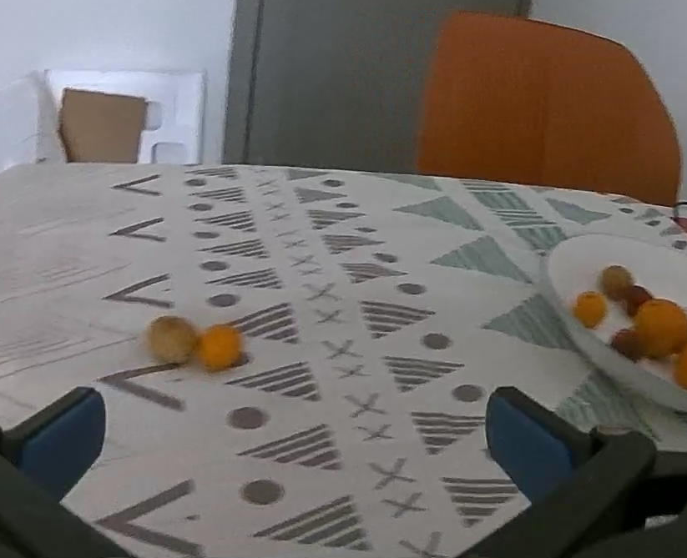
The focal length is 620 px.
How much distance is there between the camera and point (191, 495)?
0.260m

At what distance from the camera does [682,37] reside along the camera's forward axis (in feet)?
3.813

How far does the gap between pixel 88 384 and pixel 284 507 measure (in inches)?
4.77

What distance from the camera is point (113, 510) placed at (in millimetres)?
242

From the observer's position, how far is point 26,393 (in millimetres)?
286

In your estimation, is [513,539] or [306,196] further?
[306,196]

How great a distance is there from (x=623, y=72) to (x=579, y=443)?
3.210 feet

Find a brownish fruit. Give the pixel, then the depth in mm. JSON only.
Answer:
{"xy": [172, 339], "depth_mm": 325}

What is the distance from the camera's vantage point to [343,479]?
0.285 m

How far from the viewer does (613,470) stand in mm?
84

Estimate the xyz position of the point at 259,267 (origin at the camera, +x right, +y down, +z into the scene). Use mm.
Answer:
(-58, -8, 428)

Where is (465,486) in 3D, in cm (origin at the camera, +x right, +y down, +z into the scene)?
(6.0, 10.2, 29.0)

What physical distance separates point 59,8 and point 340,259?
147.9 centimetres

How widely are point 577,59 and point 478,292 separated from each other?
646mm

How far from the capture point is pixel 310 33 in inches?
65.75

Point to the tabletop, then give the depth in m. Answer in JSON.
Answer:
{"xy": [330, 358], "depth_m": 0.360}

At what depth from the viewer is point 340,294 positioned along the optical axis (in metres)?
0.405

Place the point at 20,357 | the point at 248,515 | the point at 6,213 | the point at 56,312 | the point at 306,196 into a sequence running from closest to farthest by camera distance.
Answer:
the point at 248,515 → the point at 20,357 → the point at 56,312 → the point at 6,213 → the point at 306,196

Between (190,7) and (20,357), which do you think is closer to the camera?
(20,357)
